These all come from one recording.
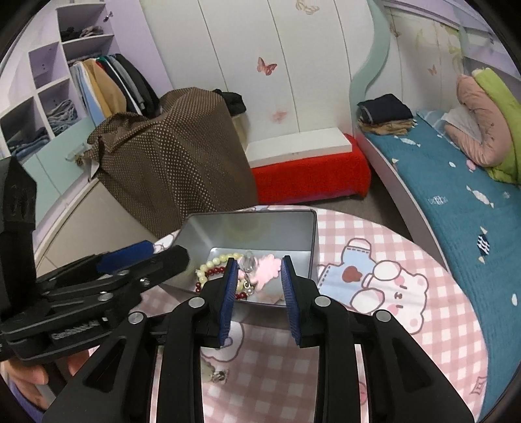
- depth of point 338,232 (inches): 9
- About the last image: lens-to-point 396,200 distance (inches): 30
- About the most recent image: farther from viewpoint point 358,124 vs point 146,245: point 358,124
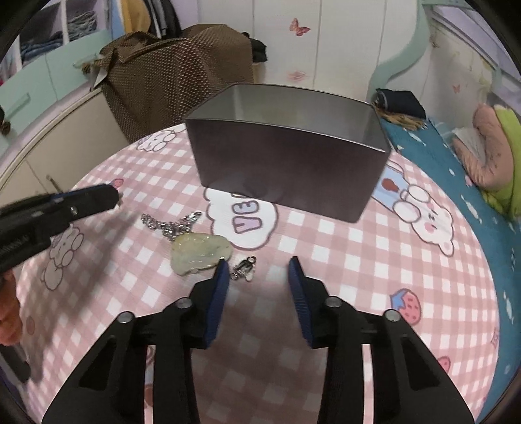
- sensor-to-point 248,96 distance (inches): 7
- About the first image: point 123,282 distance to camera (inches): 3
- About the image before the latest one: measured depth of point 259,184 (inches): 46
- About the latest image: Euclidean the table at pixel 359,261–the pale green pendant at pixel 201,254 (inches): 4
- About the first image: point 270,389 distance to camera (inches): 5
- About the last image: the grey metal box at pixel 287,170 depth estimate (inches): 5
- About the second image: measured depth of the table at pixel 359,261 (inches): 5
